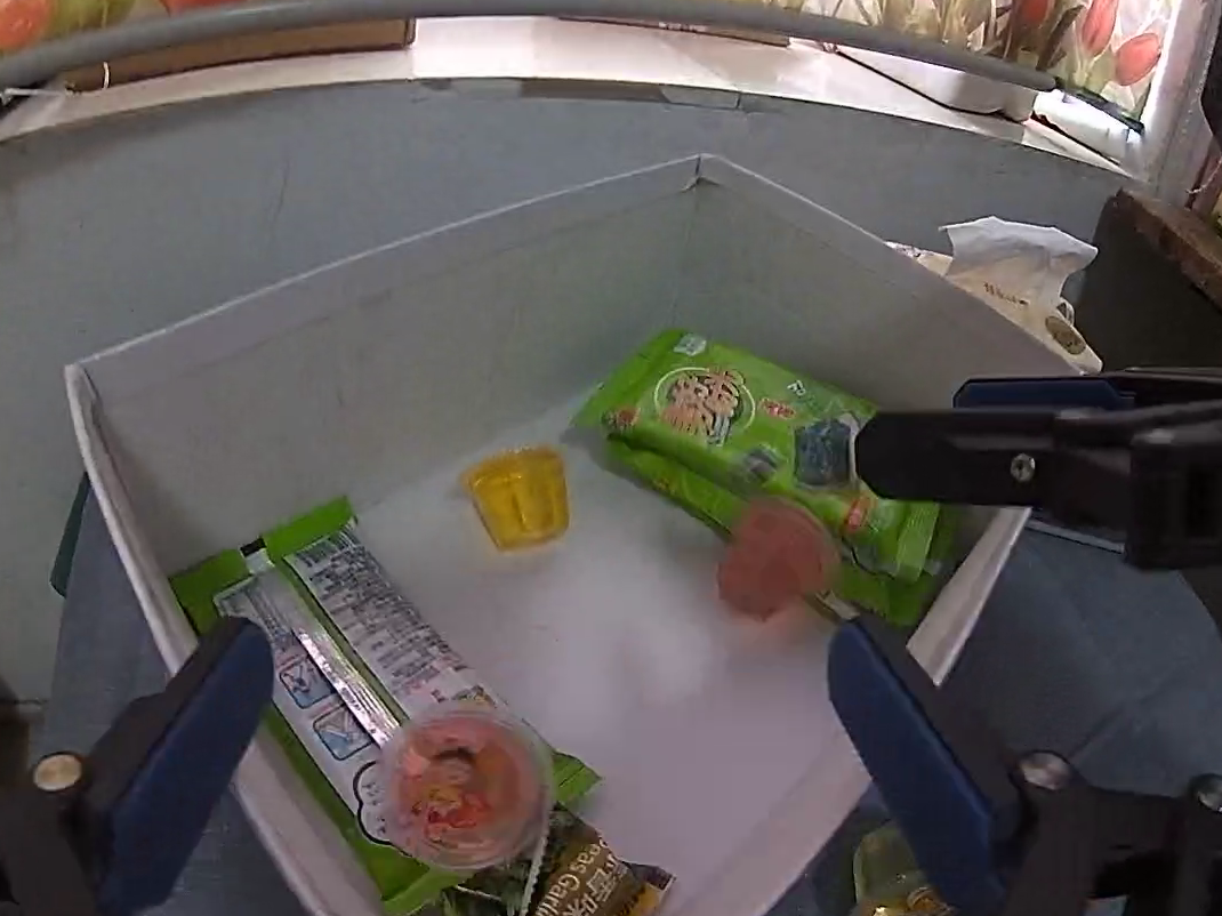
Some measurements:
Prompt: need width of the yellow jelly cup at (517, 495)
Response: around 1.5 inches

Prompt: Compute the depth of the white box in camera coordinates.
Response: around 8.8 inches

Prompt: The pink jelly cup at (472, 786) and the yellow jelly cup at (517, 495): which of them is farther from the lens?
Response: the yellow jelly cup

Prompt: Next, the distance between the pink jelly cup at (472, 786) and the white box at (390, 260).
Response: around 6.4 inches

